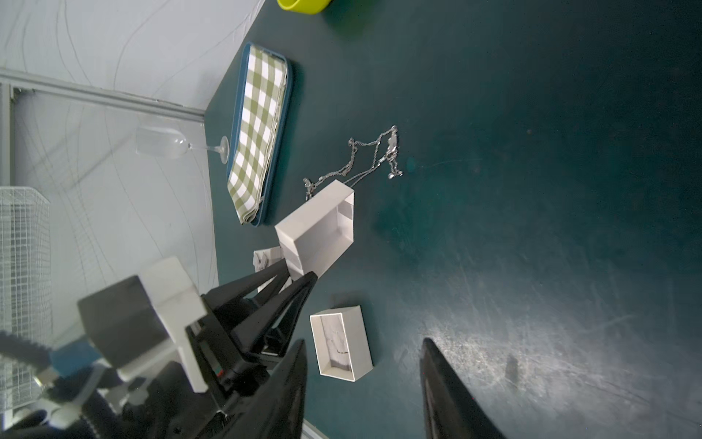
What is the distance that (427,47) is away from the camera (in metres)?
0.237

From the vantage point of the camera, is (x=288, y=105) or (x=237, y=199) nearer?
(x=288, y=105)

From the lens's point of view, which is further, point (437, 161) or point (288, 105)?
point (288, 105)

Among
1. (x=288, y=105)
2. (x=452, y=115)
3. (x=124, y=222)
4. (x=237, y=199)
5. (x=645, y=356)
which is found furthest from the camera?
(x=124, y=222)

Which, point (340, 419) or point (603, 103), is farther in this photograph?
point (340, 419)

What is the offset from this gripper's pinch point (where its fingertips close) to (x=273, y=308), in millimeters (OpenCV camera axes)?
(-72, 23, 113)

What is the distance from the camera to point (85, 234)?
0.620 meters

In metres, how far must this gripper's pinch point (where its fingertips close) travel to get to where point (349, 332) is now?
0.212

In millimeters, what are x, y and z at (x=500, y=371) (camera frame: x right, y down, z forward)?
(113, 116, 195)

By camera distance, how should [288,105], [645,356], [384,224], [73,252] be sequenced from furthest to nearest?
[73,252] > [288,105] > [384,224] > [645,356]

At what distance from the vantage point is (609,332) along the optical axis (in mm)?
152

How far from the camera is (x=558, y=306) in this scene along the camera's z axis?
16.9 centimetres

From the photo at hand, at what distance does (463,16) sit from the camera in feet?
0.697

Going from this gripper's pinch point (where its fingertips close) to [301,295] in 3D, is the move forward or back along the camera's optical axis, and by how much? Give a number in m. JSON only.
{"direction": "forward", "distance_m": 0.133}

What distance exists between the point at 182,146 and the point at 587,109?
29.11 inches

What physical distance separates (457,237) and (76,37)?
843 millimetres

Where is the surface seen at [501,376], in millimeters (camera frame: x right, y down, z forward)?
(113, 120, 195)

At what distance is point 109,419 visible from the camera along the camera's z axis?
5.97 inches

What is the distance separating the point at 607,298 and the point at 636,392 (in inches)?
2.00

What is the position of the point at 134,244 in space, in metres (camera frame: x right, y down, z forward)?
(-0.617, 0.078, 0.676)

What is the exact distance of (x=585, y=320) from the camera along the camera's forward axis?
0.523 ft

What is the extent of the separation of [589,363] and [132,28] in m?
0.868

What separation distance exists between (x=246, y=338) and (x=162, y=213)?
736 millimetres

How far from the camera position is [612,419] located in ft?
0.497

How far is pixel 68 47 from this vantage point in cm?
54.5

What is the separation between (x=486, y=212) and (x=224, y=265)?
70.1 centimetres

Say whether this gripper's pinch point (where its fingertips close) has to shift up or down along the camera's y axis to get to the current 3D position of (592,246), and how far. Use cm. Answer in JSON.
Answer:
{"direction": "up", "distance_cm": 3.2}
